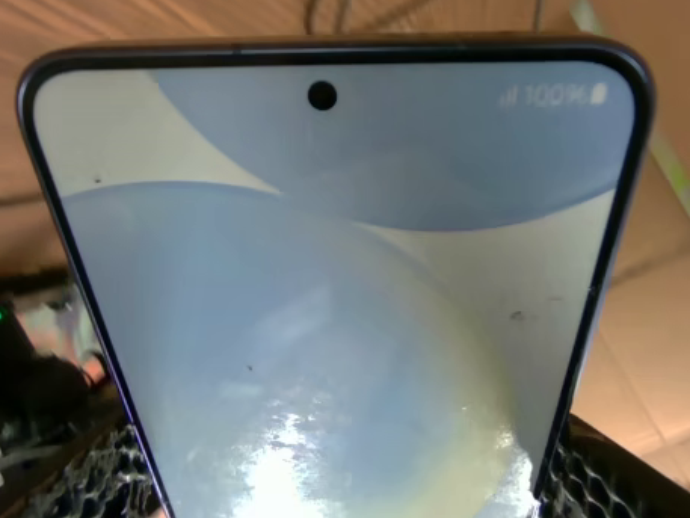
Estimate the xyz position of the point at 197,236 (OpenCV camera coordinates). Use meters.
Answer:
(-0.020, -0.003, 0.067)

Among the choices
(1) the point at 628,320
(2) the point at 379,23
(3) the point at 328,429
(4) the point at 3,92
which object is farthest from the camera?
(1) the point at 628,320

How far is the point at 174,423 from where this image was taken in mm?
85

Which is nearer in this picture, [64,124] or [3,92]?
[64,124]

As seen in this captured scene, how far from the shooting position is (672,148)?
0.75 meters

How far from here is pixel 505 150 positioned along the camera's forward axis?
6.0cm

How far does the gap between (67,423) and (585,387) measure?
830mm

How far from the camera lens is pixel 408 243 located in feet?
0.22

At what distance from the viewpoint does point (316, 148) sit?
0.200 ft

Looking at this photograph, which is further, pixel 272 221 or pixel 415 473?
pixel 415 473

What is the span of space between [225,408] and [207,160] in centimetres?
4.3

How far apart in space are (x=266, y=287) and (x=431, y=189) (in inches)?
1.06

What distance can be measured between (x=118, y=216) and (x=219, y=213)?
0.55 inches

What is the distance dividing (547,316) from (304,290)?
0.117 ft

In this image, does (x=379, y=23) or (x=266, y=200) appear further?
(x=379, y=23)

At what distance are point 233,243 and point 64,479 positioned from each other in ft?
0.13

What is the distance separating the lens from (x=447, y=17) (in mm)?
528

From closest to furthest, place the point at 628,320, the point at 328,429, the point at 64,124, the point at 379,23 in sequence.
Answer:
the point at 64,124, the point at 328,429, the point at 379,23, the point at 628,320

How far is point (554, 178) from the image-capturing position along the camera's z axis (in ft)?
0.20

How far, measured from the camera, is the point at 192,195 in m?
0.06

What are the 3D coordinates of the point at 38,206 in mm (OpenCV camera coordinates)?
(-254, -44, 407)

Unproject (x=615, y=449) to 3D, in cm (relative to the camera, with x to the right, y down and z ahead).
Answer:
(4.1, 2.9, 7.4)

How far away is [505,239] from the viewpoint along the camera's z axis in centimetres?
6.6
